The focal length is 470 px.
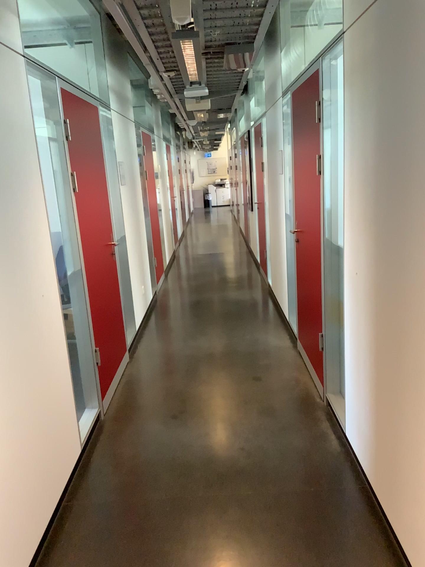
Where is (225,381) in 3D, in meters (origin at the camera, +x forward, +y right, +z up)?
(3.59, 0.11, -0.79)

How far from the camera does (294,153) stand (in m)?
3.60

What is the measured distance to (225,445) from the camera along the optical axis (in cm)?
275

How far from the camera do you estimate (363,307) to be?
7.05ft

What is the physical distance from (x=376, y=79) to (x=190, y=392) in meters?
2.42

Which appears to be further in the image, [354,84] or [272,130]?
[272,130]

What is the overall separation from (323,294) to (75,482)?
183cm

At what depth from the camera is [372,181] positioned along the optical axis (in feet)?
6.27

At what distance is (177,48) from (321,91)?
0.90 meters

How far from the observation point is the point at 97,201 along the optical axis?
3.45 metres

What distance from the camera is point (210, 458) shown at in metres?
2.63

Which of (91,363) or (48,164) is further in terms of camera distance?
(91,363)

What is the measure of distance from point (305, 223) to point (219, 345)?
5.09ft

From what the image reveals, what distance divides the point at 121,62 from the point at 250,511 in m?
3.96

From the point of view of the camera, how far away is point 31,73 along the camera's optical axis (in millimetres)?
2545

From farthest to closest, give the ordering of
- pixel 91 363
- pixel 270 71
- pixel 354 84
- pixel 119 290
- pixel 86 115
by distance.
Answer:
pixel 270 71, pixel 119 290, pixel 86 115, pixel 91 363, pixel 354 84

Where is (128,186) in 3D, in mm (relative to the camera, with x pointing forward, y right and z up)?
(4559, -805, 882)

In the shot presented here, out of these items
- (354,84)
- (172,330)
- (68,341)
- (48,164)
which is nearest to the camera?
(354,84)

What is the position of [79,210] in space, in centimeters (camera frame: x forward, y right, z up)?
(303, -85, 43)

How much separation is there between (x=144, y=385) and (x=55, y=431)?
4.39ft

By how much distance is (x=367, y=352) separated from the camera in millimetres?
2131

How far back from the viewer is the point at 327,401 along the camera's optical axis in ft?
10.1

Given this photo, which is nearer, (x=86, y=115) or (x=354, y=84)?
(x=354, y=84)
